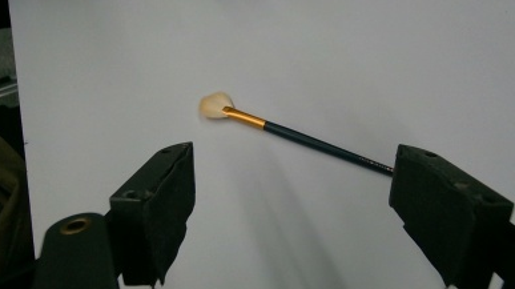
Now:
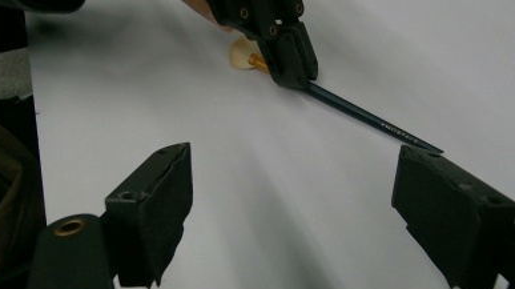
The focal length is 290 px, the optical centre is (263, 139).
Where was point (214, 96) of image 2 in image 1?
[200, 136]
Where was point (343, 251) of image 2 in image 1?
out of view
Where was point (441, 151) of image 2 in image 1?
hidden
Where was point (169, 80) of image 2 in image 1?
[158, 115]
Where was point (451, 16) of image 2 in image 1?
[433, 63]
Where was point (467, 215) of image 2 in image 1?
on the gripper
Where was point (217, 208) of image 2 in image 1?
[196, 253]
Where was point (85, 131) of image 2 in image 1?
[77, 164]
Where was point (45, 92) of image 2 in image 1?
[39, 120]
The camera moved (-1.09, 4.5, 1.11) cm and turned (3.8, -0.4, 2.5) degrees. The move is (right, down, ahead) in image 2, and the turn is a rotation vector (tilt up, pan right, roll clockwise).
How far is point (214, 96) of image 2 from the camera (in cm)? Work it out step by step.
In image 1: (200, 136)
Lens distortion: small
Corrected for the turn = (200, 136) rotated by (-3.8, 0.4, -2.5) degrees = (202, 158)
Shift in y = 158 − 96 = 62 px
Pixels from centre = 158 − 139 = 19 px
Depth = (focal length × move down − pixels from centre × move ahead) ÷ shift = (290 × 4.5 − 19 × 1.11) ÷ 62 = (1305 − 21.09) ÷ 62 = 1283.91 ÷ 62 = 20.7 cm
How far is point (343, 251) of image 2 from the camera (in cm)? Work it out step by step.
In image 1: out of view, so can't triangulate
Estimated depth ≈ 14.3 cm
